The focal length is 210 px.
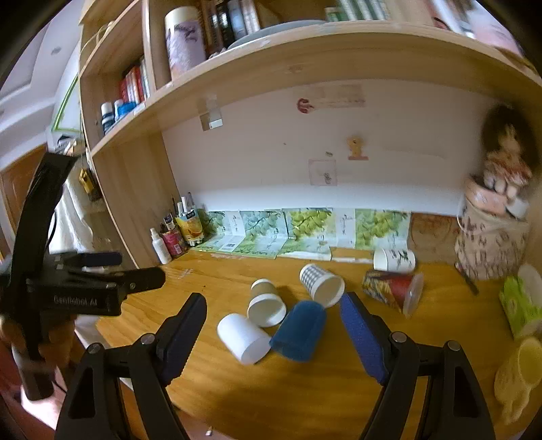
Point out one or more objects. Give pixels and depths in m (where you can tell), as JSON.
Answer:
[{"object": "red printed cup", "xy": [394, 288], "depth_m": 0.316}, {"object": "brown-sleeved paper cup", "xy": [266, 301], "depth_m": 0.368}, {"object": "small white cup", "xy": [394, 260], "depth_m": 0.386}, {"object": "checked cup", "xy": [322, 285], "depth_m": 0.373}, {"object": "shelf", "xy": [305, 61], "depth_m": 0.217}, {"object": "yellow mug", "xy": [518, 372]}]

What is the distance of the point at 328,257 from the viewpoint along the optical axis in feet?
1.76

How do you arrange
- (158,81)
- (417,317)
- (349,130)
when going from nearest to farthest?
(158,81) → (417,317) → (349,130)

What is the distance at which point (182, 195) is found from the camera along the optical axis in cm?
74.1

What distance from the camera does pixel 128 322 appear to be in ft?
1.41

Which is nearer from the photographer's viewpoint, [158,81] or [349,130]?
[158,81]

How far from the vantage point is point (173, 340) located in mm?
72

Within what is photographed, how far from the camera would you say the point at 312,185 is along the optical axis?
53.6cm

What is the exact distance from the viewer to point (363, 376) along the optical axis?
25.2cm

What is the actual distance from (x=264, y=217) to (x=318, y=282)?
33.2 cm

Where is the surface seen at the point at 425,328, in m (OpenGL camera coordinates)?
(0.279, -0.164, -0.286)

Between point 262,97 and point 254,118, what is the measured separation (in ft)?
0.20

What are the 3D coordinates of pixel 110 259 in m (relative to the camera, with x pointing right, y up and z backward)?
(-0.193, -0.024, -0.190)

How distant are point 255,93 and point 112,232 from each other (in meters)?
0.61

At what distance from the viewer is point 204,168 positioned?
0.64m

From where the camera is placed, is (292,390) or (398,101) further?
(398,101)

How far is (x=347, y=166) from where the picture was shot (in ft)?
1.55

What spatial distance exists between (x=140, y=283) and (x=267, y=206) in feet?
1.70
